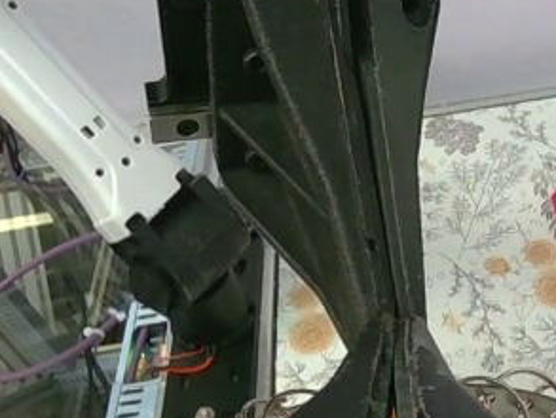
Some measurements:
Operator: What's the depth of the point at (x=310, y=187) in this frame, in centimetres? No need to be exact.
Robot: 18cm
Operator: What's the depth of the point at (x=118, y=217) in this frame, in centimetres? No need to be exact.
Robot: 51cm
Operator: What's the depth of the point at (x=391, y=101) in this frame, in centimetres? No need to be exact.
Robot: 16cm
Operator: What's the depth of the point at (x=192, y=242) in this frame, in centimetres? No need to be exact.
Robot: 52cm
Operator: What's the depth of the point at (x=48, y=417) in this frame, in centimetres? No need to be exact.
Robot: 62cm
Operator: What's the depth of the point at (x=90, y=71) in this frame, in centimetres? No need to be exact.
Robot: 84cm
